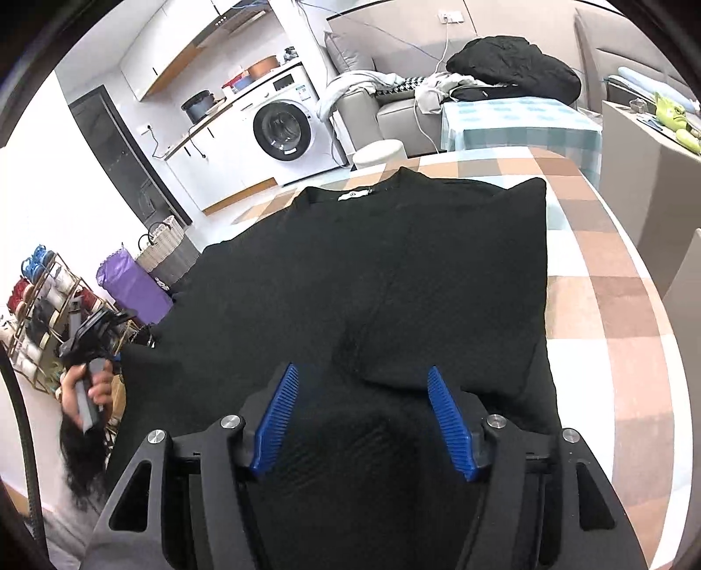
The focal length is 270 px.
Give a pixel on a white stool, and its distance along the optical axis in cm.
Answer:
(379, 154), 138.8 cm

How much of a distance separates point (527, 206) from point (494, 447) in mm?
257

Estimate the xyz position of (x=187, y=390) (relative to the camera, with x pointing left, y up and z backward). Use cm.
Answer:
(19.7, -9.9, -24.7)

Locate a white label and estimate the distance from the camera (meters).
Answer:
[353, 195], 0.408 meters

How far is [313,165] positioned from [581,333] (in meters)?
2.284

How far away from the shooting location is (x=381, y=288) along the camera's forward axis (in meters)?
0.248

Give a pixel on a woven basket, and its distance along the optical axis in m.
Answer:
(162, 250), 1.295 m

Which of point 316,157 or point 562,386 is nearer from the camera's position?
point 562,386

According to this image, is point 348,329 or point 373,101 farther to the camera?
point 373,101

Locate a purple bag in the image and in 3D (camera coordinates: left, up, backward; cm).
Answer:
[132, 281], at (140.1, 14.1, -119.5)

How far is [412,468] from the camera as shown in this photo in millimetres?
134

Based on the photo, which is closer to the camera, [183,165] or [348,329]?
[348,329]

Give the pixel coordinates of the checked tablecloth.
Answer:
(614,307)

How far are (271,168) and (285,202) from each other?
6.639ft

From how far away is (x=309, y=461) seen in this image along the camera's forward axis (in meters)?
0.156

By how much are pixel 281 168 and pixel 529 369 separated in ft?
8.080

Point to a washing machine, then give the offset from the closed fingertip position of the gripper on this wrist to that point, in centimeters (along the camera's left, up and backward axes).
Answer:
(285, 132), offset (63.0, 148.9, -172.6)

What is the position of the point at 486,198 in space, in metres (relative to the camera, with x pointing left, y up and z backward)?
(-0.150, 0.125, -0.274)

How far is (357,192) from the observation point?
1.350 ft

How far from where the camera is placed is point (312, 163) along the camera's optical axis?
199.7cm

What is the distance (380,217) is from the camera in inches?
12.98

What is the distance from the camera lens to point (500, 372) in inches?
6.05

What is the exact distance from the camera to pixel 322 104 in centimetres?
139.1
